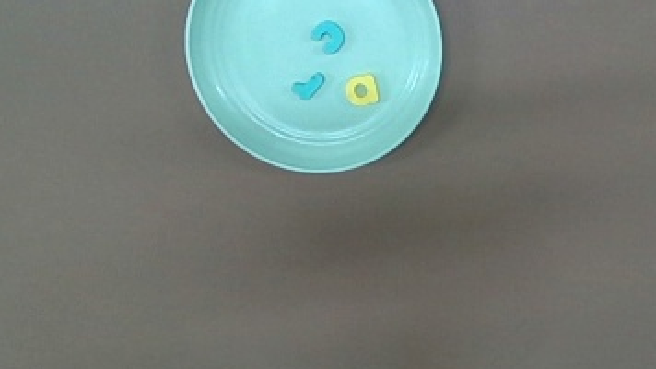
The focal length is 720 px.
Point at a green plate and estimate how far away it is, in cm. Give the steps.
Location: (314, 45)
Edge pixels: (187, 46), (441, 46)
Size in the image = 441 - 187 = 254 px
Physical size: about 19.6 cm
Depth = focal length * physical size / size in the image = 720 * 19.6 / 254 = 55.6 cm
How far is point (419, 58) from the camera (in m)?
0.57
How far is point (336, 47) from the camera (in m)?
0.57
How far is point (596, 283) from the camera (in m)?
0.64
